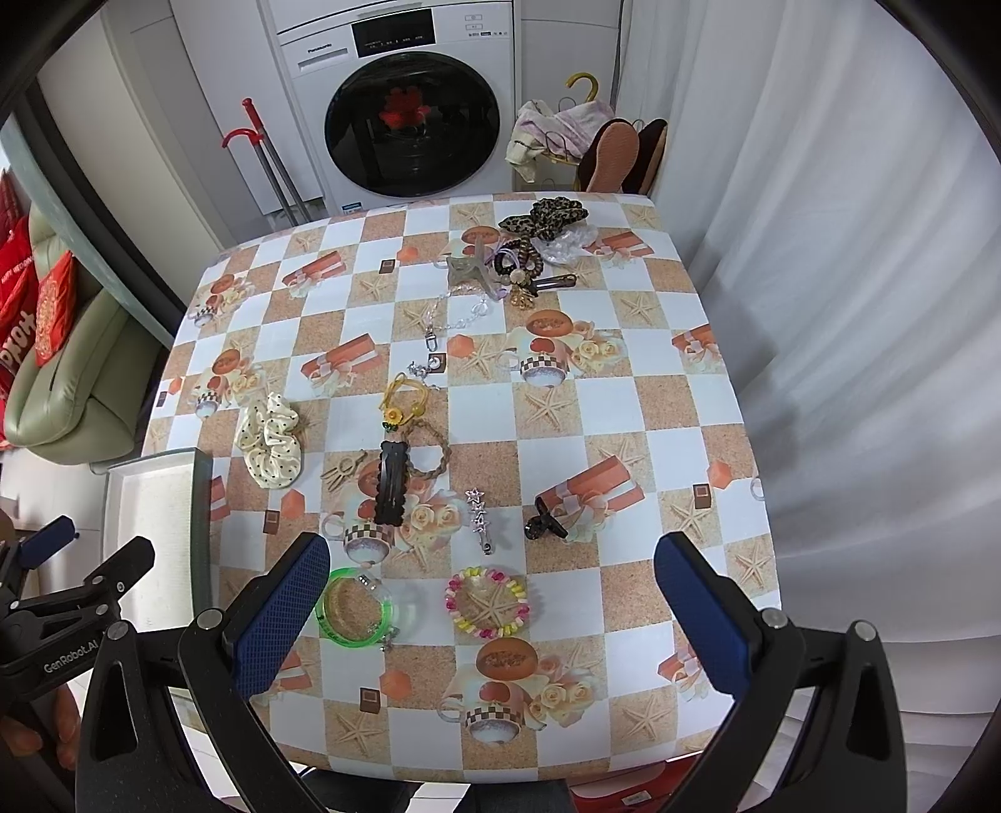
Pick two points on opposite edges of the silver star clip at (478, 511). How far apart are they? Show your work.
Physical size ≈ 6.4 cm
Edges: (473, 488), (489, 554)
Size in the image = √((489 - 473)² + (554 - 488)²) = 68 px
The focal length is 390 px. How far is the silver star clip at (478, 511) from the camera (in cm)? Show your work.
Depth = focal length × physical size / size in the image = 390 × 6.4 / 68 = 36.7 cm
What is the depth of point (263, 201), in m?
0.95
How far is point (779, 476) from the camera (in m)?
0.50
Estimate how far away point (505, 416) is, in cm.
38.5
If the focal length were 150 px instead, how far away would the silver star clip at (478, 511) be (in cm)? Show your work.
Depth = focal length × physical size / size in the image = 150 × 6.4 / 68 = 14.1 cm
